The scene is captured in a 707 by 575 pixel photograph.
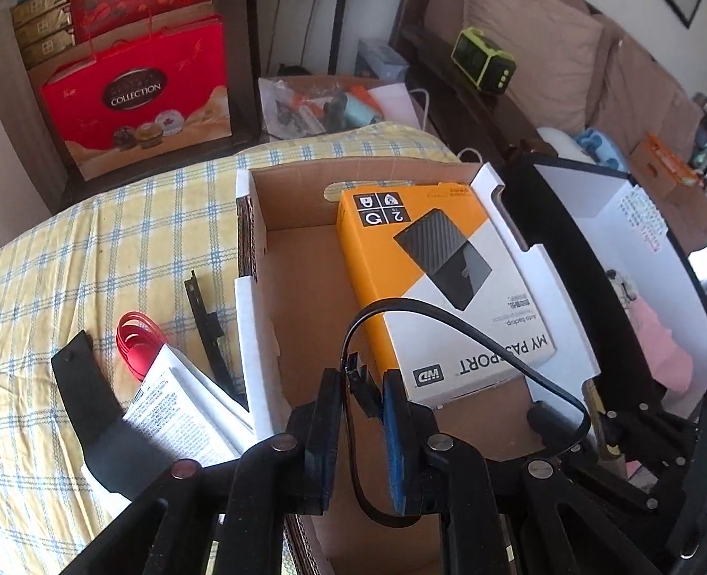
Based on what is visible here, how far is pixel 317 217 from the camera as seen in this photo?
235 millimetres

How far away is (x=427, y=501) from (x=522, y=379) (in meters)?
0.173

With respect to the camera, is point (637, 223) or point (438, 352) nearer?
point (438, 352)

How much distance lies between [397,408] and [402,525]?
0.379 feet

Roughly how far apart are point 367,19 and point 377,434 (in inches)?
41.91

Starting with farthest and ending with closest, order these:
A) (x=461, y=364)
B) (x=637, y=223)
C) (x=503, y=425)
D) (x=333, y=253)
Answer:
(x=637, y=223)
(x=333, y=253)
(x=503, y=425)
(x=461, y=364)

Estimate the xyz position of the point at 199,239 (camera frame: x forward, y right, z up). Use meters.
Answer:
(0.226, -0.116, 0.037)

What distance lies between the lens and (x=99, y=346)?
0.174m

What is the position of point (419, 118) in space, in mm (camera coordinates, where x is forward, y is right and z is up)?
(656, 144, 378)

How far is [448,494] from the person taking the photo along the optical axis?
58mm

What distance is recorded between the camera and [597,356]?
0.236m

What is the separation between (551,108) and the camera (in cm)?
70.3

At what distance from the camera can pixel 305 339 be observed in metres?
0.198

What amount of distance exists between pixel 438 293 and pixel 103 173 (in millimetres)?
647

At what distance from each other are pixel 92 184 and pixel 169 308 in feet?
1.673

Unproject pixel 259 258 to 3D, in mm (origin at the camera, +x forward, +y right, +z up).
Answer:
(185, -54, 17)

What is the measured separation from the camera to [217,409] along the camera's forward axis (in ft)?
0.453

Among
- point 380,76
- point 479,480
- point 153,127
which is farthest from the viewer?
point 380,76

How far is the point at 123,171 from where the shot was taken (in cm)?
48.2

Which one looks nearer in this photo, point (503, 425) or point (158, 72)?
point (503, 425)

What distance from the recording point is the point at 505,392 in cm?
19.7

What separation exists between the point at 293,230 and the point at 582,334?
20.7cm

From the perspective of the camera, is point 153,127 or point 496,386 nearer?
point 496,386
